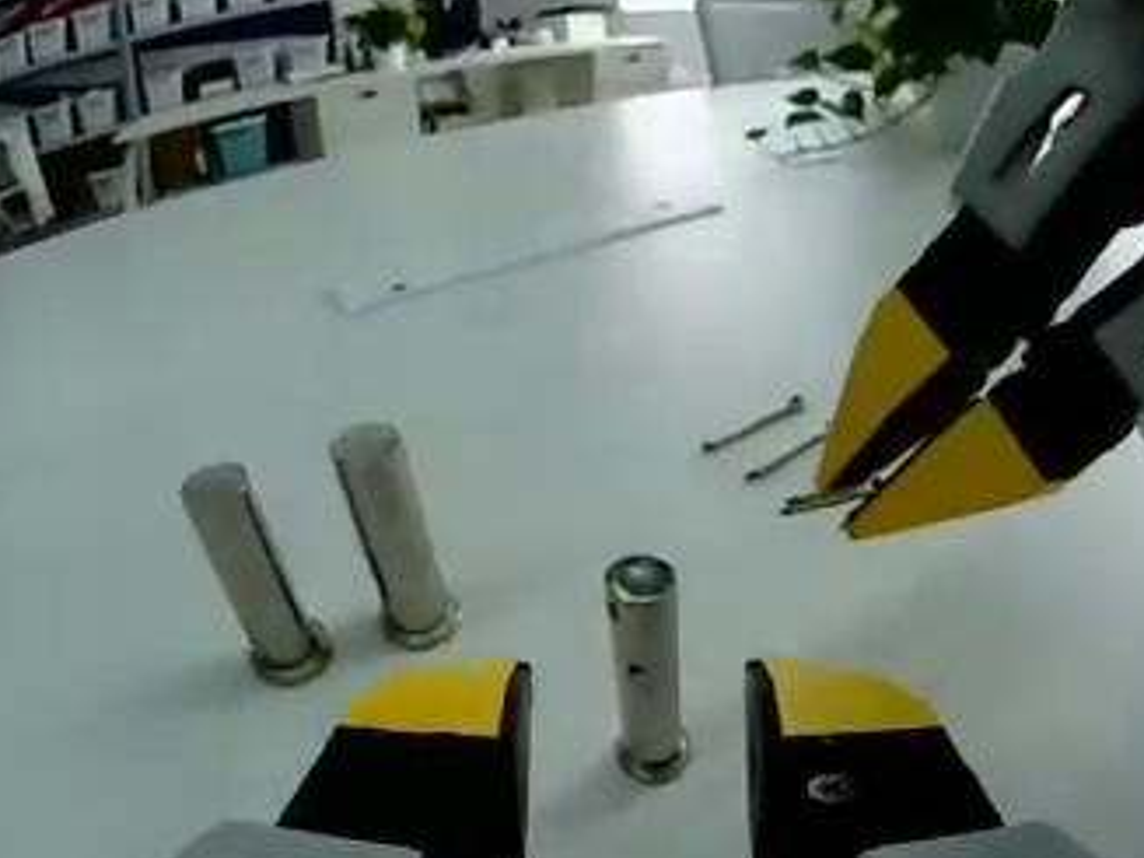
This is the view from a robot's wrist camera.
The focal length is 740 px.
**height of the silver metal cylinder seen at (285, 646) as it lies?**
6.4 cm.

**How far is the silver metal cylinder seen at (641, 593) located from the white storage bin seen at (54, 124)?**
549.7 cm.

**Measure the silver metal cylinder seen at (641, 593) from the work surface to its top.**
6.1 cm.

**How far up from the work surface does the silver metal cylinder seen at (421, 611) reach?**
6.3 cm.

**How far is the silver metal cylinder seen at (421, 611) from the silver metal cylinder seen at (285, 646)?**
4.1 cm.

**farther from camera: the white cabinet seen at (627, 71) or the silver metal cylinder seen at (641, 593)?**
The white cabinet.

